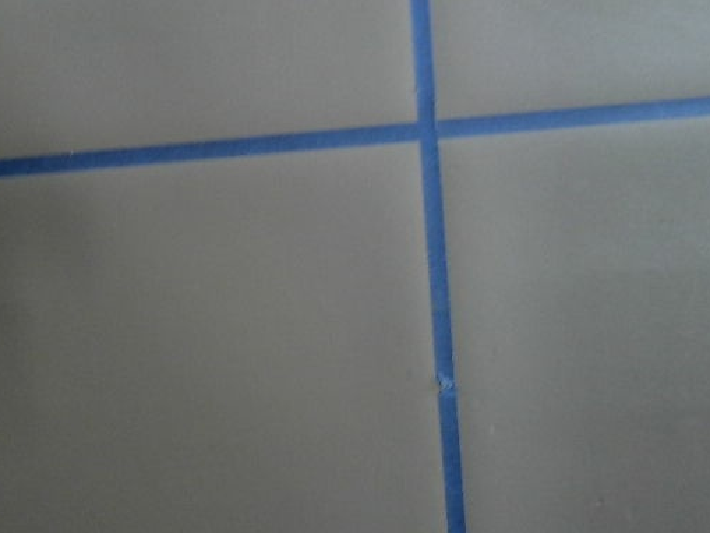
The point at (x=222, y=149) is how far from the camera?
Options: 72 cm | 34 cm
34 cm
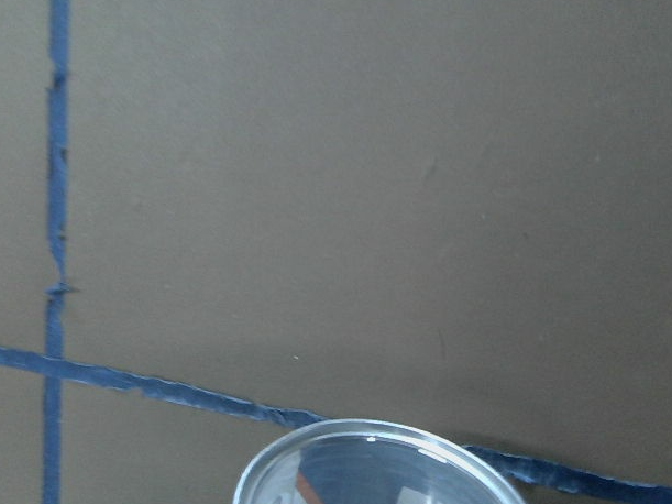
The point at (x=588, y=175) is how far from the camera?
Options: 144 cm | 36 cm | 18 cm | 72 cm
18 cm
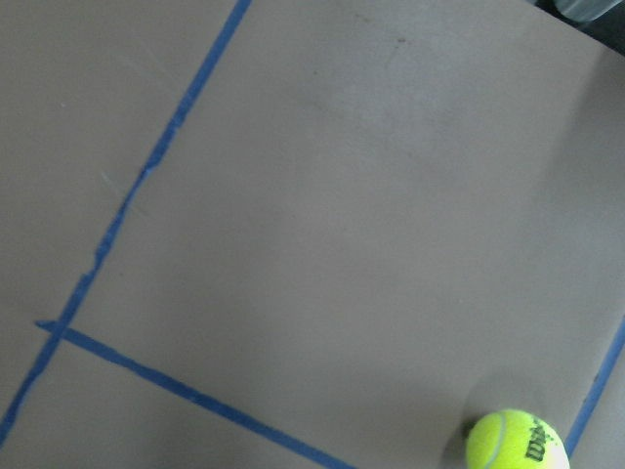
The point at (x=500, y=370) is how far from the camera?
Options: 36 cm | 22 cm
36 cm
